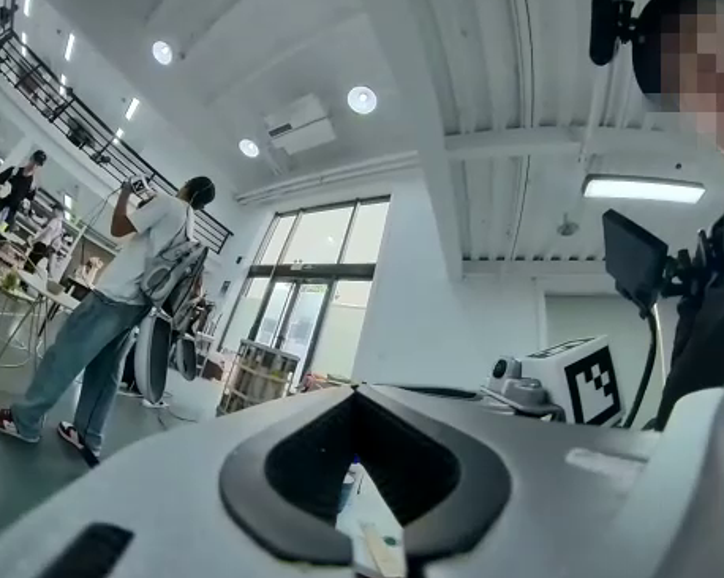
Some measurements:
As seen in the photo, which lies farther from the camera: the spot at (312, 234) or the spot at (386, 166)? the spot at (312, 234)
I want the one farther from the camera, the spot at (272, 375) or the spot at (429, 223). the spot at (429, 223)
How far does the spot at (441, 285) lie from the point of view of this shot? 3.3 m
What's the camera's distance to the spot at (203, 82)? 3.6 m
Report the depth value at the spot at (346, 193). 5.1 m
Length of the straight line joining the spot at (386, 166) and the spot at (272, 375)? 4.2 m
